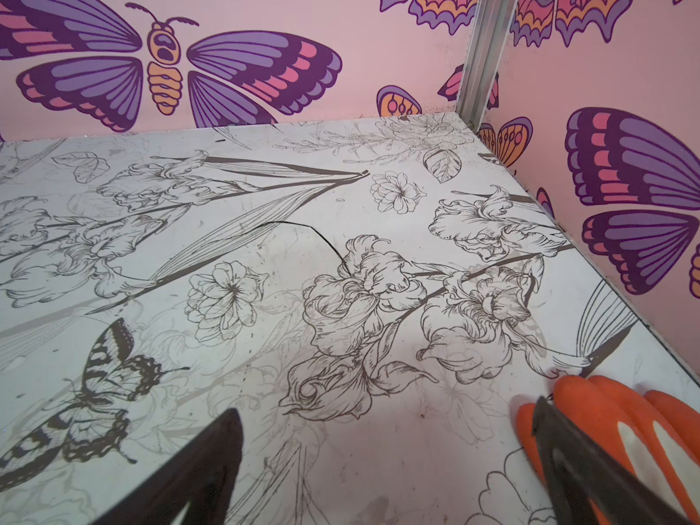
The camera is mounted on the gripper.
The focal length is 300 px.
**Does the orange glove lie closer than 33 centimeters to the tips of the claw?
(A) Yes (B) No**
A

